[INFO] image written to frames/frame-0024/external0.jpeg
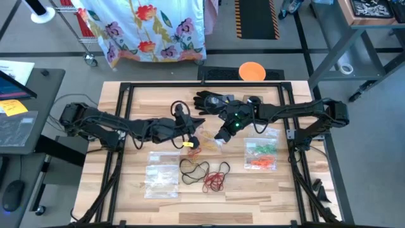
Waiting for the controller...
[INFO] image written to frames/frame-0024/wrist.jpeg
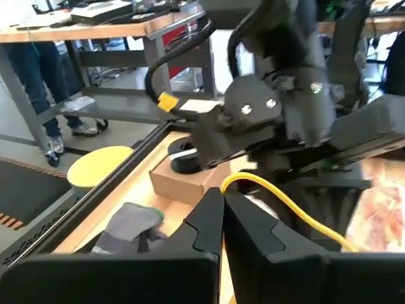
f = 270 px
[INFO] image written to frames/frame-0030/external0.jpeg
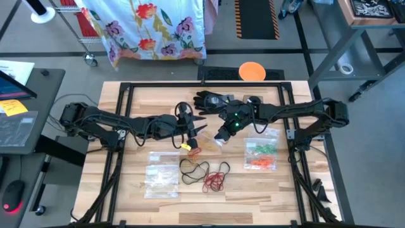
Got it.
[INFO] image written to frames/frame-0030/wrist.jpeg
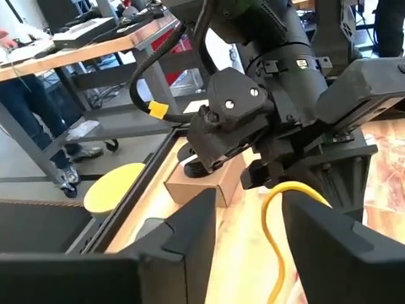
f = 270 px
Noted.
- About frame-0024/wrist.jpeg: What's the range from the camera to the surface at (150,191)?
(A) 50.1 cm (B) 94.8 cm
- A
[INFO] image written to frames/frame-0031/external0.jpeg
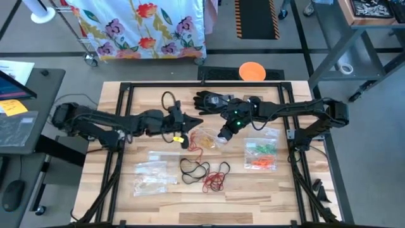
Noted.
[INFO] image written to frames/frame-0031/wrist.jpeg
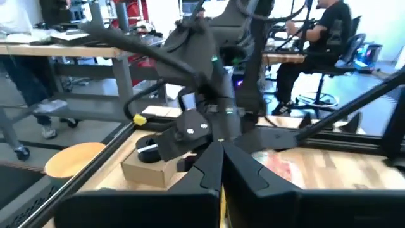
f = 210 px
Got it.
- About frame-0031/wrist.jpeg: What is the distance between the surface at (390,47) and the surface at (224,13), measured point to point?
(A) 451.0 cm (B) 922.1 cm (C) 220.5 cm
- A
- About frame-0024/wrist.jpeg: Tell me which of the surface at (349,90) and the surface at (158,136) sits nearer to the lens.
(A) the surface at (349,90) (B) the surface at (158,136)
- A
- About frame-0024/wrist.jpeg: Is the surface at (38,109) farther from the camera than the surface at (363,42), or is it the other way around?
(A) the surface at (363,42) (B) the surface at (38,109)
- B
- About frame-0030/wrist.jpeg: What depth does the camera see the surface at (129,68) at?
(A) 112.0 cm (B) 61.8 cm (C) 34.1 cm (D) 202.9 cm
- D
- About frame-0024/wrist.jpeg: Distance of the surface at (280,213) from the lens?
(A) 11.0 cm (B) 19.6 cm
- B
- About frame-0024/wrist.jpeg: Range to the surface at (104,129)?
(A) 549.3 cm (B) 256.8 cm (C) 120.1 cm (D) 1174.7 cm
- B
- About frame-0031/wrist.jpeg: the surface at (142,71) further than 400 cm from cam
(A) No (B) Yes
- A
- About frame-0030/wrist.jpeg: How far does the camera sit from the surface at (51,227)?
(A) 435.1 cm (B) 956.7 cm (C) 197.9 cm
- C
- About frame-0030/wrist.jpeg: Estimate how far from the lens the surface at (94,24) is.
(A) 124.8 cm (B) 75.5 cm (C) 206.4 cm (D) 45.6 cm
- A
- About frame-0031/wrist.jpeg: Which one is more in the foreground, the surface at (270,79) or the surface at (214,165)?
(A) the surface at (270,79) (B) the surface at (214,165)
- B
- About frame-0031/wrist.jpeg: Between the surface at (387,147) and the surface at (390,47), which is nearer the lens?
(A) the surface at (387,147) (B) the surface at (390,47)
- A
